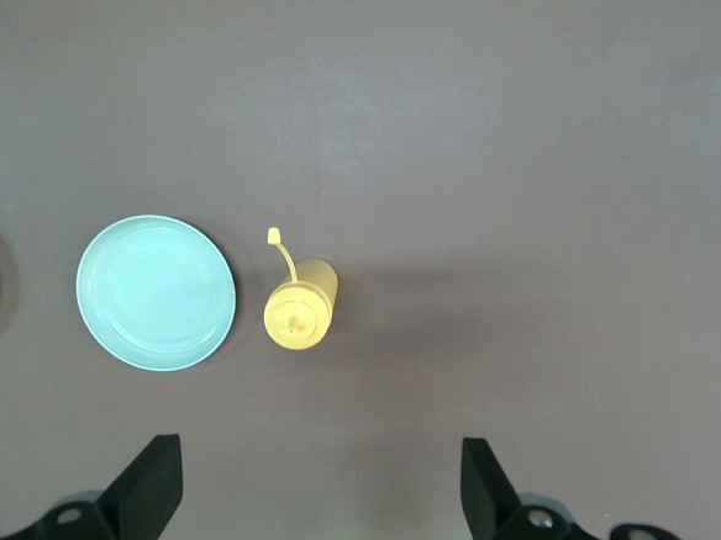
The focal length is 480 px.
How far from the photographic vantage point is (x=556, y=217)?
590 millimetres

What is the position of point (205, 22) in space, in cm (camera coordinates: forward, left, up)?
(55.2, 18.0, 28.7)

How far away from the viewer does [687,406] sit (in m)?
0.634

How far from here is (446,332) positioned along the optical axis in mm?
616

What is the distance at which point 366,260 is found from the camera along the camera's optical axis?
60.1cm

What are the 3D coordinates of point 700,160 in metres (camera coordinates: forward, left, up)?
(0.577, -0.411, 0.132)

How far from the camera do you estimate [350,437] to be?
0.645 m

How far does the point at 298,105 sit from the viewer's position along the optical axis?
56.8cm

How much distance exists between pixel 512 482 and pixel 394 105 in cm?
52.7

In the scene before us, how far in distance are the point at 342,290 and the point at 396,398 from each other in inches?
6.47

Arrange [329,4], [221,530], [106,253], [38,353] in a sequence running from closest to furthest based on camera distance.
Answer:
[329,4], [106,253], [38,353], [221,530]

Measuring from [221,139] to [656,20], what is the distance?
0.524 metres

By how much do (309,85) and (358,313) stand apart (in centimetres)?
28.4

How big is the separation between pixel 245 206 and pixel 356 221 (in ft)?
0.454

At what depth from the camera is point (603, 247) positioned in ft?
1.955

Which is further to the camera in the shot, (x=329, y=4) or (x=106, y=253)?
(x=106, y=253)

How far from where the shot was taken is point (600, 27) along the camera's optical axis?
55.1 centimetres

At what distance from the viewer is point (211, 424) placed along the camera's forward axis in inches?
25.35

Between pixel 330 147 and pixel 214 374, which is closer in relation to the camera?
pixel 330 147

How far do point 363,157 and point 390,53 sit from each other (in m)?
0.122

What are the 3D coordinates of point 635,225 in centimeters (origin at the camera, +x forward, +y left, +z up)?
(59.1, -34.0, 5.6)

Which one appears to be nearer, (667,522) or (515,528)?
(515,528)

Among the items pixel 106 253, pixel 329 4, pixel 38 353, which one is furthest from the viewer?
pixel 38 353
